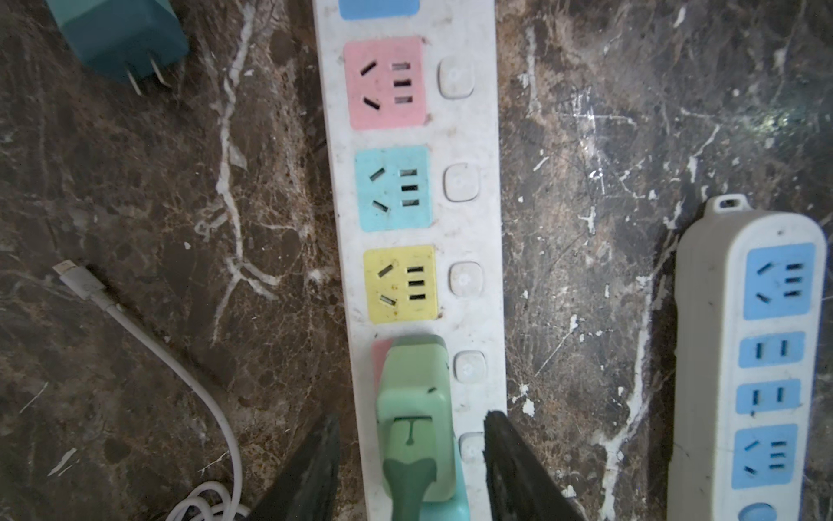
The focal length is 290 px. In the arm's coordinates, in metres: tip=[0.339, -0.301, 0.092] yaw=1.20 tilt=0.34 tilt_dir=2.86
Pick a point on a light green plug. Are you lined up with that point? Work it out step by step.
Light green plug: at (414, 419)
Going straight down, the gripper lands at: (410, 423)
Error right in the picture: about 0.002 m
Error up in the picture: about -0.002 m
Picture right, in the arm's axes = (cos(yaw), sin(yaw)) = (cos(1.20), sin(1.20)) = (0.362, 0.932)
Picture up, in the arm's axes = (-sin(yaw), cos(yaw)) = (-0.932, 0.362)
Move = error right * picture right + error up * picture up = 0.002 * (0.362, 0.932) + (-0.002) * (-0.932, 0.362) = (0.003, 0.001) m
New position = tip + move = (0.339, -0.301) + (0.003, 0.001) = (0.342, -0.300) m
Distance to move = sqrt(0.003^2 + 0.001^2) = 0.003 m
Lined up (within 0.02 m)? 0.003 < 0.02, so yes
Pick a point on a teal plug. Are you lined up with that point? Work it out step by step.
Teal plug: at (123, 37)
Going straight down, the gripper lands at: (410, 423)
Error right in the picture: about -0.130 m
Error up in the picture: about 0.139 m
Picture right, in the arm's axes = (cos(yaw), sin(yaw)) = (cos(1.20), sin(1.20)) = (0.362, 0.932)
Picture up, in the arm's axes = (-sin(yaw), cos(yaw)) = (-0.932, 0.362)
Move = error right * picture right + error up * picture up = -0.130 * (0.362, 0.932) + 0.139 * (-0.932, 0.362) = (-0.177, -0.071) m
New position = tip + move = (0.339, -0.301) + (-0.177, -0.071) = (0.162, -0.372) m
Distance to move = sqrt((-0.177)^2 + (-0.071)^2) = 0.191 m
Lined up (within 0.02 m)? 0.191 >= 0.02, so no
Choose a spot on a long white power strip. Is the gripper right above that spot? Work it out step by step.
Long white power strip: at (477, 135)
Going straight down, the gripper lands at: (410, 423)
Error right in the picture: about 0.029 m
Error up in the picture: about 0.098 m
Picture right, in the arm's axes = (cos(yaw), sin(yaw)) = (cos(1.20), sin(1.20)) = (0.362, 0.932)
Picture up, in the arm's axes = (-sin(yaw), cos(yaw)) = (-0.932, 0.362)
Move = error right * picture right + error up * picture up = 0.029 * (0.362, 0.932) + 0.098 * (-0.932, 0.362) = (-0.081, 0.063) m
New position = tip + move = (0.339, -0.301) + (-0.081, 0.063) = (0.258, -0.238) m
Distance to move = sqrt((-0.081)^2 + 0.063^2) = 0.103 m
Lined up (within 0.02 m)? 0.103 >= 0.02, so no
